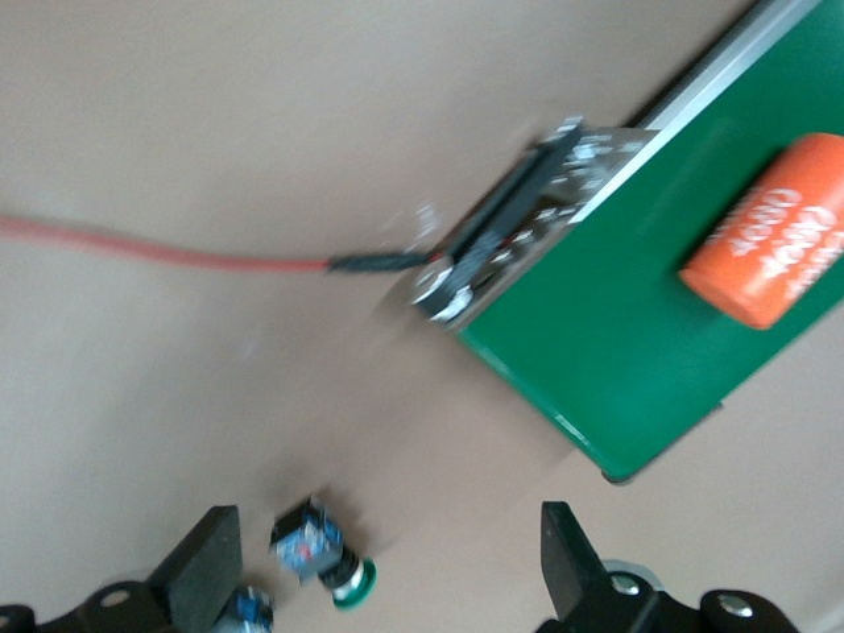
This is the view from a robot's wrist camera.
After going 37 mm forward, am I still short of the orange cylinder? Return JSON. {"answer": true}
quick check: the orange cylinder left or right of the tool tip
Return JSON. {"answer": "right"}
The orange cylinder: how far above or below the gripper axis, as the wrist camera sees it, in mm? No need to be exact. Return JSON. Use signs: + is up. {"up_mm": 95}
